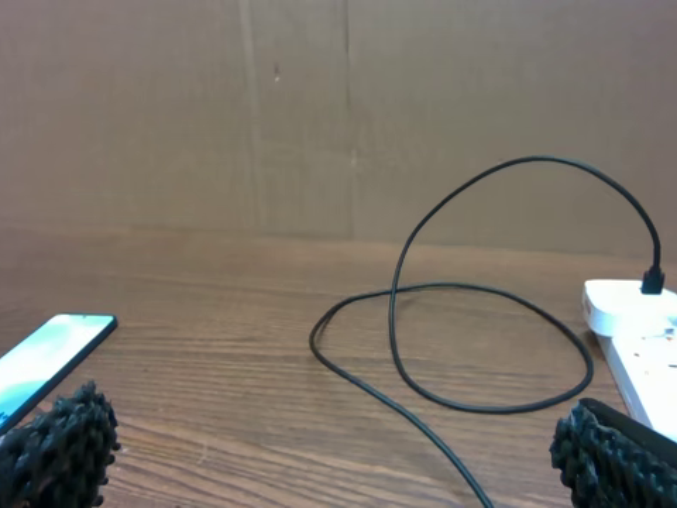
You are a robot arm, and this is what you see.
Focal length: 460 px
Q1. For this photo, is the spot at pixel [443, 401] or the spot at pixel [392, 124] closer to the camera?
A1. When the spot at pixel [443, 401] and the spot at pixel [392, 124] are compared by distance to the camera, the closer is the spot at pixel [443, 401].

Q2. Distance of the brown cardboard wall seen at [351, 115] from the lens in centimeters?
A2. Looking through the camera, the brown cardboard wall seen at [351, 115] is about 60.3 centimeters away.

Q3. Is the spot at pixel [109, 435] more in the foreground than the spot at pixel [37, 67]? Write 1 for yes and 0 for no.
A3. 1

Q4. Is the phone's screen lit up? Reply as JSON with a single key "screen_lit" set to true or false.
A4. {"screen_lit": true}

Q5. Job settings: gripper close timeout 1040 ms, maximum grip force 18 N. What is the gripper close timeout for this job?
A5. 1040 ms

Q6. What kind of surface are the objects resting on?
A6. A brown wood-grain tabletop

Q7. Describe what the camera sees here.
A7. A black cable lies in loops across a brown wood-grain surface, with one end plugged into a white device at the right. A phone with its screen lit lies at the left, and a plain tan wall or panel stands behind. Dark, textured gripper fingers show in the two lower corners.

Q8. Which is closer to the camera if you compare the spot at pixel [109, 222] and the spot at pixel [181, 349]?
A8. Of the spot at pixel [109, 222] and the spot at pixel [181, 349], the shallower in depth is the spot at pixel [181, 349].

